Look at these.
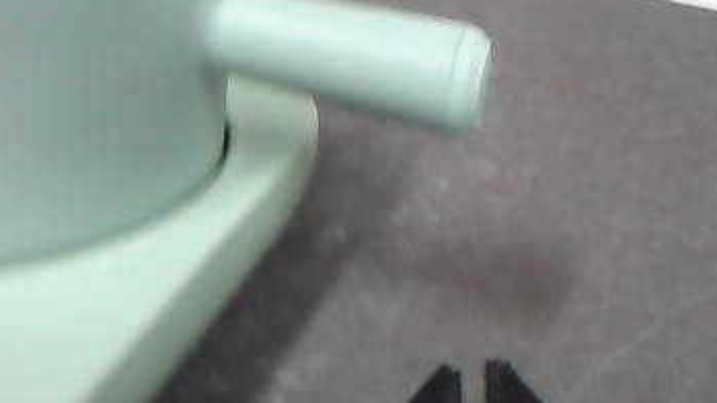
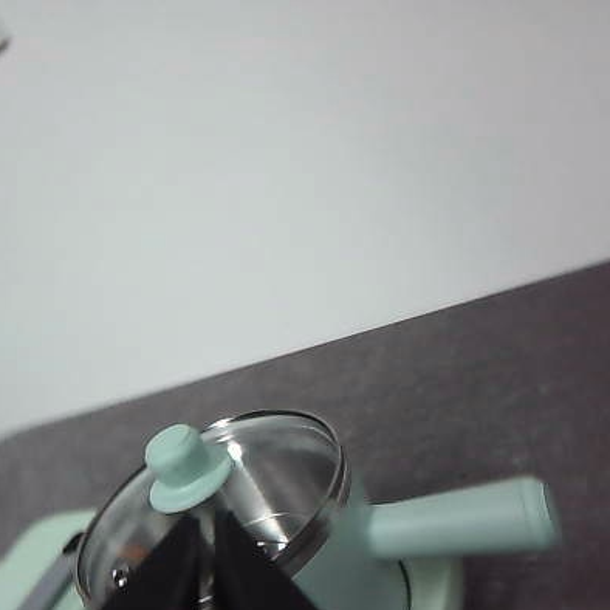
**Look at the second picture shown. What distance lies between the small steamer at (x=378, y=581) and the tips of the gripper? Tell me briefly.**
239 millimetres, roughly.

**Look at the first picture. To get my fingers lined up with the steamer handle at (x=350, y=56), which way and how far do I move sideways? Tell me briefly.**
Around 34 millimetres to the left.

